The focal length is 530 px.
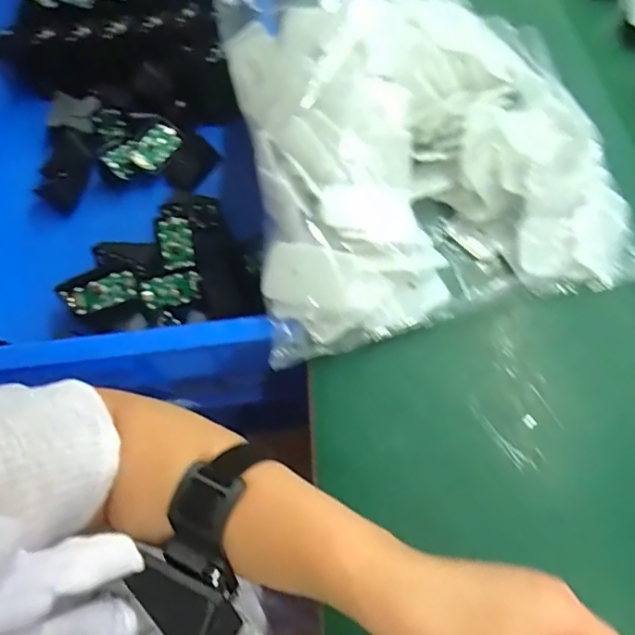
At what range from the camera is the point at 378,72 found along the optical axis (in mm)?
418

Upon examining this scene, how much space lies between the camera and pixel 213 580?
10.95 inches

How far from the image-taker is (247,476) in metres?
0.279

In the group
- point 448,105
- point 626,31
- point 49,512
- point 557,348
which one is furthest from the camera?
point 626,31

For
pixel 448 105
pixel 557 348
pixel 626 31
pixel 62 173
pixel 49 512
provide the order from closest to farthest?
pixel 49 512 → pixel 557 348 → pixel 448 105 → pixel 626 31 → pixel 62 173

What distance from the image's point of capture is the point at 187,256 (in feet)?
1.878

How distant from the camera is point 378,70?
0.417 meters

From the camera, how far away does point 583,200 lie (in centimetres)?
39.9

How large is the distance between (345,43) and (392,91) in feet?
0.189

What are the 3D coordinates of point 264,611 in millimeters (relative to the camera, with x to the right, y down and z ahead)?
(-42, 231, 432)

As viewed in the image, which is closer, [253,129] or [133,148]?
[253,129]

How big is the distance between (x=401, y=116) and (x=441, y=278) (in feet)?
0.461

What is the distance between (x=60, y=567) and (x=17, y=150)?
52.7 cm

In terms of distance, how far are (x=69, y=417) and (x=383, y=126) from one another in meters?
0.306

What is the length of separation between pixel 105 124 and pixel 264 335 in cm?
39.9

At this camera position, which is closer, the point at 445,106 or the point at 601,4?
the point at 445,106

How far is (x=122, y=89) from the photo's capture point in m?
0.623

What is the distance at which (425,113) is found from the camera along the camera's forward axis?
1.428 ft

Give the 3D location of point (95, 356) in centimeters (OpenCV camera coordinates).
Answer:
(-16.4, 2.8, 38.8)

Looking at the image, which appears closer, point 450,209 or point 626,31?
point 450,209

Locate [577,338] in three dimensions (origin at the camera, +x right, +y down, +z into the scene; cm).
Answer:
(18.6, 1.5, 38.4)

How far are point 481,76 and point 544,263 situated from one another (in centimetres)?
17.3

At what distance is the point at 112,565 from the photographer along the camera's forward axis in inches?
9.40
